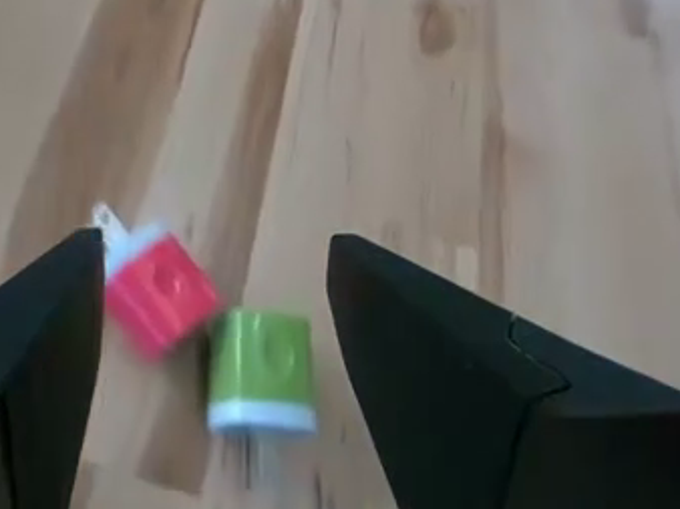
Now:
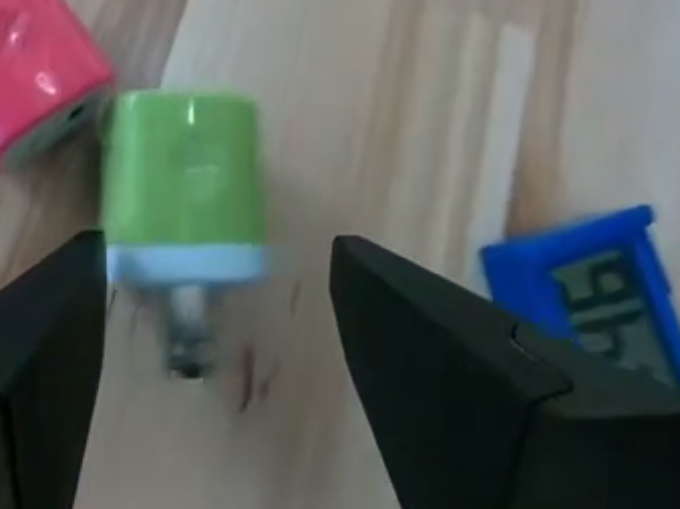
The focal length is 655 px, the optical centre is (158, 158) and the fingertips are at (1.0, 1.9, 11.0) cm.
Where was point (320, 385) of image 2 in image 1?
[368, 499]
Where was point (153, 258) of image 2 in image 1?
[239, 411]
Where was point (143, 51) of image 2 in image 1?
[229, 281]
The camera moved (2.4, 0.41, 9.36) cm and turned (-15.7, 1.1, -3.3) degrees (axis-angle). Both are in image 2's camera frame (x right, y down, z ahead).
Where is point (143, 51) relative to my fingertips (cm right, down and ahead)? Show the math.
Match in image 1: (229, 281)
Lens distortion: small
With the camera's turn undone = (229, 281) rotated by (15.7, -1.1, 3.3) degrees = (213, 103)
Parallax in x = 213 − 143 = 70 px
Pixels from centre = 213 − 158 = 55 px
Depth = (focal length × move right − pixels from centre × move ahead) ÷ parallax = (655 × 2.4 − 55 × 9.36) ÷ 70 = (1572 − 514.8) ÷ 70 = 1057.2 ÷ 70 = 15.1 cm
Right of the camera = (x − centre x) × depth ÷ focal length = (143 − 158) × 15.1 ÷ 655 = -0.3 cm
Down from the camera = (y − centre y) × depth ÷ focal length = (51 − 158) × 15.1 ÷ 655 = -2.5 cm
Offset = (right, down, depth) − fingertips = (-0.3, -2.5, 15.1) − (1.0, 1.9, 11.0) = (-1.3, -4.4, 4.1) cm
Would closing now pinch that exact spot? no
